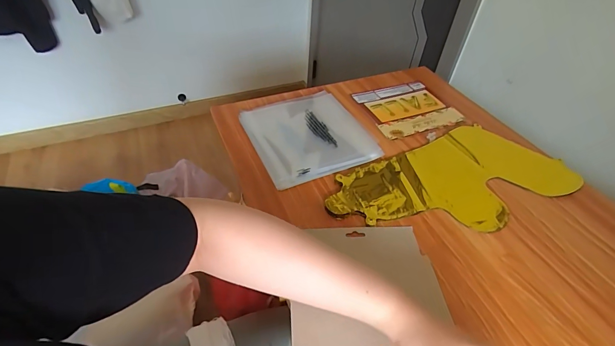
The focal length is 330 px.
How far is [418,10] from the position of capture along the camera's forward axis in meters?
1.051

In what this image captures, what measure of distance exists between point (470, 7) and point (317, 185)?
2.297 feet

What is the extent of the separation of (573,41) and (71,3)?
1.697m

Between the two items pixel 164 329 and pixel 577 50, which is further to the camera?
pixel 577 50

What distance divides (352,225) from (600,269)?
33.6 cm

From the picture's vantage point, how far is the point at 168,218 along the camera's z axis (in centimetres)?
32.8

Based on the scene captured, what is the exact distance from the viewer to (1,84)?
1392 millimetres

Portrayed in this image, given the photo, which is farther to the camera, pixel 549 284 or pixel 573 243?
pixel 573 243

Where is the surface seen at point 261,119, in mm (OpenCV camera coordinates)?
(-89, -104, 641)

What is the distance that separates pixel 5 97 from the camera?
144.4 centimetres

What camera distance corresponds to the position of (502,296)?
1.380 ft

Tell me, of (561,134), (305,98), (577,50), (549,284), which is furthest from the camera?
(561,134)

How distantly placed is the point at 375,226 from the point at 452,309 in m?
0.144

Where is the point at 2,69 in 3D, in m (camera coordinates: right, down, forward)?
(-1.253, -0.425, 1.349)

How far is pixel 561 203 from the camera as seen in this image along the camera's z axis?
52.5 cm

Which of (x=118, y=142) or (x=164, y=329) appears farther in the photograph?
(x=118, y=142)

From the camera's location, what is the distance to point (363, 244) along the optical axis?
1.522ft

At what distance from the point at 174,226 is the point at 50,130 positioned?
1810 mm

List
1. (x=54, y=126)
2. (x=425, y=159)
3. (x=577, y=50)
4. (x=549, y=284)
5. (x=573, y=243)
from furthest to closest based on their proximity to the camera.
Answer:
(x=54, y=126) > (x=577, y=50) > (x=425, y=159) > (x=573, y=243) > (x=549, y=284)

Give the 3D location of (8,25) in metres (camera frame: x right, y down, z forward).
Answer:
(-1.130, -0.559, 1.243)

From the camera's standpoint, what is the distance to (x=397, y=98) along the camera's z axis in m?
0.722

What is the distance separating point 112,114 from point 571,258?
6.439 feet

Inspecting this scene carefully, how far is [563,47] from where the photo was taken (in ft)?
2.893
